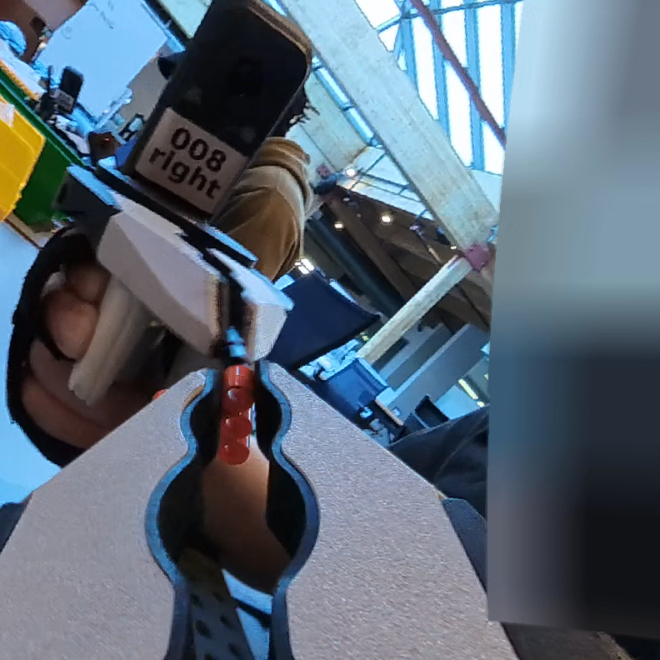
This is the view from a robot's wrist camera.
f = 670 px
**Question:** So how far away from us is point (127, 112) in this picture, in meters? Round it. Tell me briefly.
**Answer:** Measured from the camera, point (127, 112) is 4.54 m away.

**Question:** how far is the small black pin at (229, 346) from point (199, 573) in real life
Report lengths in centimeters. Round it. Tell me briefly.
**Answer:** Measured in 3D, the distance from point (199, 573) to the small black pin at (229, 346) is 23 cm.

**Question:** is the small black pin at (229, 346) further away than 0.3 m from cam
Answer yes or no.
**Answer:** No.

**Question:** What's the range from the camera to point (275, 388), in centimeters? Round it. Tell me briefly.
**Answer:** From the viewpoint of this photo, point (275, 388) is 12 cm away.

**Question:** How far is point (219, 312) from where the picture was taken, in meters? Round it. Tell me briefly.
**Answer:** Seen from the camera, point (219, 312) lies at a depth of 0.17 m.

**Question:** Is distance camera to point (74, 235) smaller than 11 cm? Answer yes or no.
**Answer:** No.

